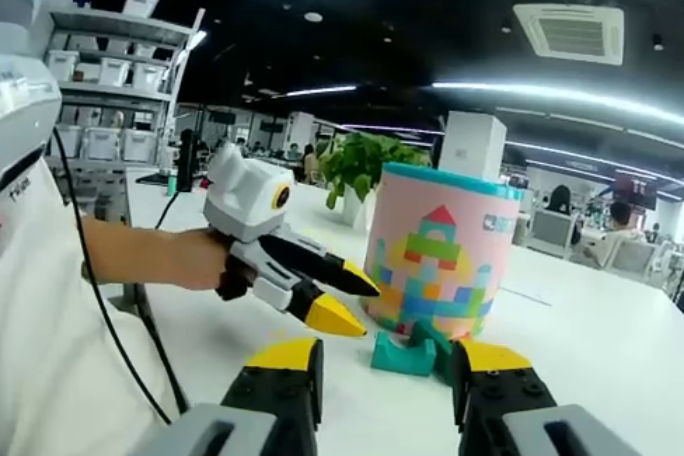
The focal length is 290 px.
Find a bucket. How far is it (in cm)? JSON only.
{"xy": [445, 253], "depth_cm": 32.1}
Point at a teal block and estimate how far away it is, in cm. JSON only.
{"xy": [405, 352], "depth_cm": 27.2}
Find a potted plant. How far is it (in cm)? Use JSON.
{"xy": [360, 163], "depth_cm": 80.4}
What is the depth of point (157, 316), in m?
0.24
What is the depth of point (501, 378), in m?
0.08
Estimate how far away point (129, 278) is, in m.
0.21
